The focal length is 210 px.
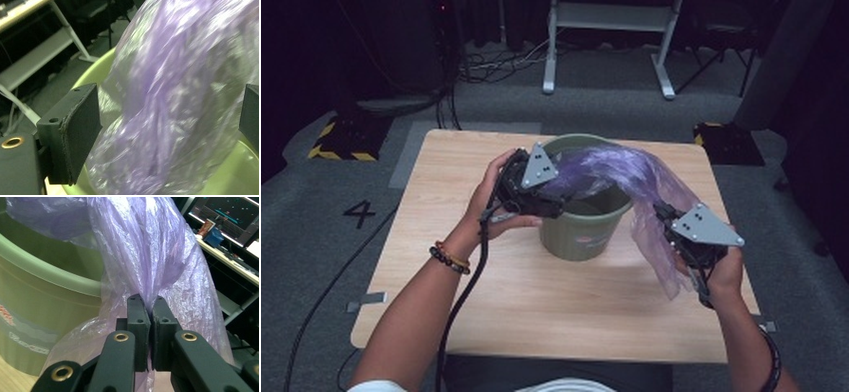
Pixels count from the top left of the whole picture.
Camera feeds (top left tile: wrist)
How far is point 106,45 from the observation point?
7.226ft

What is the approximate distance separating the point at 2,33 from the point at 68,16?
0.568 meters

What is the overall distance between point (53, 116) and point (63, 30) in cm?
211.7

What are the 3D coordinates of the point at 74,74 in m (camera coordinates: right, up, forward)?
(-0.526, 0.222, 2.075)

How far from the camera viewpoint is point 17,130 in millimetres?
1788

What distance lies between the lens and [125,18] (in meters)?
2.184

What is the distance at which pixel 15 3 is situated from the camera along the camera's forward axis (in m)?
1.507

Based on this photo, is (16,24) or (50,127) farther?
(16,24)

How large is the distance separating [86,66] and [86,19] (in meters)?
0.457

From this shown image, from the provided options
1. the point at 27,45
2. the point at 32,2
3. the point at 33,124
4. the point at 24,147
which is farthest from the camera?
the point at 27,45

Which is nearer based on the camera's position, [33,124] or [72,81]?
[33,124]

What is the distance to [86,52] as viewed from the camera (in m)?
2.117

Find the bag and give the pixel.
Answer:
(190, 84)

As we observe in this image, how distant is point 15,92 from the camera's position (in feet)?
6.386

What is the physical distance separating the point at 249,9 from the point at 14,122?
2079mm

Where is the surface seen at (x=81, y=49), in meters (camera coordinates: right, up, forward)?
(-0.467, 0.467, 2.084)

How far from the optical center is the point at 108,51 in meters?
2.112

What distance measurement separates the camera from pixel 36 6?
1.361 metres
